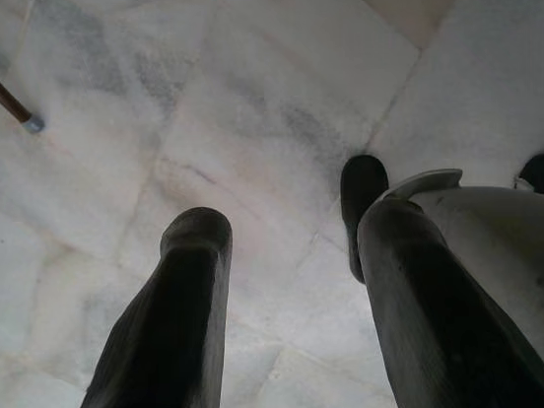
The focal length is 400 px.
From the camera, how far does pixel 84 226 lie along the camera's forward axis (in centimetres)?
60.3

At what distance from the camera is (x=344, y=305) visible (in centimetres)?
58.9

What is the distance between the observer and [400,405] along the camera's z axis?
0.254 ft

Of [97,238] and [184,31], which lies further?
[97,238]

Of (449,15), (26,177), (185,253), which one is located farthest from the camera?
(26,177)

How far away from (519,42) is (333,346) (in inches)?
19.09

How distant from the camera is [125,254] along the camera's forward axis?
0.606 m

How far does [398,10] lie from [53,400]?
31.57 inches

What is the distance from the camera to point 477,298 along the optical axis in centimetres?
6.6

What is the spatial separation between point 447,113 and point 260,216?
0.950ft

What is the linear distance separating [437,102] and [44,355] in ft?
2.354

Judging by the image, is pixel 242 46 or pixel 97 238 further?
pixel 97 238

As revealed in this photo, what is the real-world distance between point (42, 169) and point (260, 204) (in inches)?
13.14

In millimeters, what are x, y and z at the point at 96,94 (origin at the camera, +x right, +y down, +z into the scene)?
(-253, -158, 566)

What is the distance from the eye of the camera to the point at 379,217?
0.310 ft

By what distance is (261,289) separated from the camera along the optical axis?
0.597 meters

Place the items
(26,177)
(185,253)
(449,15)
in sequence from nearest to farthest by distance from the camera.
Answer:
(185,253) → (449,15) → (26,177)

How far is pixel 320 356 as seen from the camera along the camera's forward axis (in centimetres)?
60.5

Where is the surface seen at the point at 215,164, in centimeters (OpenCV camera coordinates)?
(-8.1, -5.7, 57.0)

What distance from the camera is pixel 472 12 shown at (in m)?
0.504

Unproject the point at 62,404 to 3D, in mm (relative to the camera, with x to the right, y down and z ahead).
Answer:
(-353, 339, 660)

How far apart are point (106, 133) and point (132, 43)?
5.18 inches

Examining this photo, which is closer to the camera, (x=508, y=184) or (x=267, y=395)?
(x=508, y=184)
